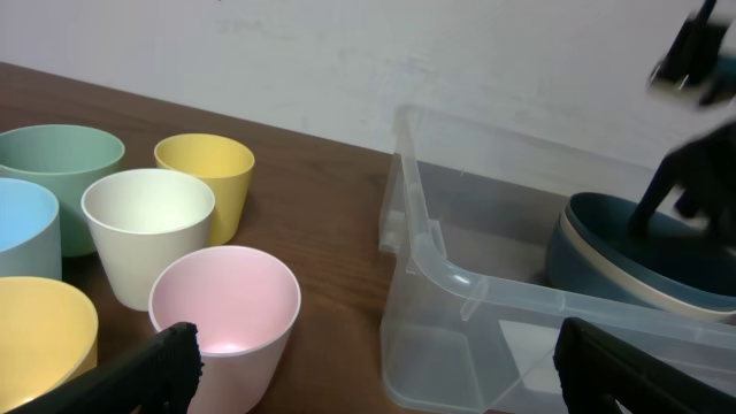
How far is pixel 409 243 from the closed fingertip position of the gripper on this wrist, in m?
0.108

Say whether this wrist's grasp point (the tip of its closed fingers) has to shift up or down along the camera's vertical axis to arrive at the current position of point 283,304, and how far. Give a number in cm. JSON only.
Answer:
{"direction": "down", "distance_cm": 2.4}

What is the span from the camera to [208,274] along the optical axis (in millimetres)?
226

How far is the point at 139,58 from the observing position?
21.30 inches

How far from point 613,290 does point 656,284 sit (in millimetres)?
31

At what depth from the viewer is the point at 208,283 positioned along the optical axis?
22.9 cm

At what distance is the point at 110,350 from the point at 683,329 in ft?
1.111

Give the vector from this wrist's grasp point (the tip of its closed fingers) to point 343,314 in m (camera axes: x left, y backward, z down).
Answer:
(0.023, -0.223, 0.057)

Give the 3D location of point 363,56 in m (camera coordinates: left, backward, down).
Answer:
(0.010, -0.537, -0.218)

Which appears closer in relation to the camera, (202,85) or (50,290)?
(50,290)

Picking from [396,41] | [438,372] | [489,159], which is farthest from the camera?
[396,41]

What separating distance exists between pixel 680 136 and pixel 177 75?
31.27 inches

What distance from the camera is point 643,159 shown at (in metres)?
0.620

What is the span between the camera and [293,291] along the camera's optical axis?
0.215 meters

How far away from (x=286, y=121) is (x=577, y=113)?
456mm

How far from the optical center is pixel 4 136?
262 millimetres

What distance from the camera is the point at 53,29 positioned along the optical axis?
522mm

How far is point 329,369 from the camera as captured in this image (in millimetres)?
272

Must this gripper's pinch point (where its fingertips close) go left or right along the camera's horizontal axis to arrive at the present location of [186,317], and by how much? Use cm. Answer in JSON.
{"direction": "left", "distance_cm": 11.1}

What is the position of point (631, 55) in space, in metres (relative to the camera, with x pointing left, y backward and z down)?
(-0.376, -0.533, -0.220)

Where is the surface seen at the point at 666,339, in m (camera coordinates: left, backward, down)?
(-0.152, -0.191, 0.068)

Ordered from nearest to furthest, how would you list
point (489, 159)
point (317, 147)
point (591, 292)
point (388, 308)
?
point (388, 308)
point (591, 292)
point (489, 159)
point (317, 147)

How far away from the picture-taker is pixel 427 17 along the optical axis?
0.509 metres

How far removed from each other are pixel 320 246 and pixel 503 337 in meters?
0.219

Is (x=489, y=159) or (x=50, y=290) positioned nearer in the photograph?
(x=50, y=290)

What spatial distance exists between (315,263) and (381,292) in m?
0.069

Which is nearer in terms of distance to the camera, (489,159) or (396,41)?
(489,159)
